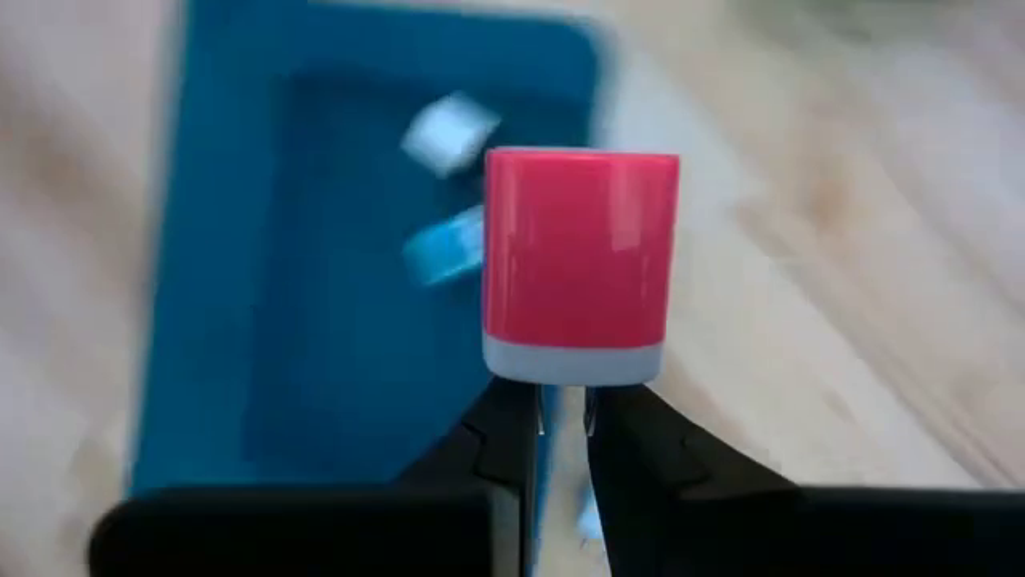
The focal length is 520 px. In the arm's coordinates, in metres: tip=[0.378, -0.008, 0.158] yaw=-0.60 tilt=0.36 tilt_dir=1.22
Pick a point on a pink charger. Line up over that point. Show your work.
Pink charger: at (578, 202)
Where the gripper would land: (560, 321)
Gap right in the picture ≈ 0.002 m
Gap up in the picture ≈ 0.032 m
Picture right, in the arm's axes = (cos(yaw), sin(yaw)) = (cos(-0.60), sin(-0.60)) = (0.825, -0.565)
Picture up, in the arm's axes = (-sin(yaw), cos(yaw)) = (0.565, 0.825)
Move = gap right · picture right + gap up · picture up = 0.002 · (0.825, -0.565) + 0.032 · (0.565, 0.825) = (0.020, 0.025) m
New position = tip + move = (0.378, -0.008) + (0.020, 0.025) = (0.398, 0.017) m
Distance to move = √(0.020² + 0.025²) = 0.032 m
Lined up already (within 0.02 m)? 0.032 ≥ 0.02, so no
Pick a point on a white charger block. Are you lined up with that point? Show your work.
White charger block: at (454, 125)
Where the gripper would land: (560, 321)
Gap right in the picture ≈ -0.051 m
Gap up in the picture ≈ 0.094 m
Picture right, in the arm's axes = (cos(yaw), sin(yaw)) = (cos(-0.60), sin(-0.60)) = (0.825, -0.565)
Picture up, in the arm's axes = (-sin(yaw), cos(yaw)) = (0.565, 0.825)
Move = gap right · picture right + gap up · picture up = -0.051 · (0.825, -0.565) + 0.094 · (0.565, 0.825) = (0.011, 0.106) m
New position = tip + move = (0.378, -0.008) + (0.011, 0.106) = (0.389, 0.098) m
Distance to move = √(0.011² + 0.106²) = 0.107 m
Lined up (within 0.02 m)? 0.107 ≥ 0.02, so no
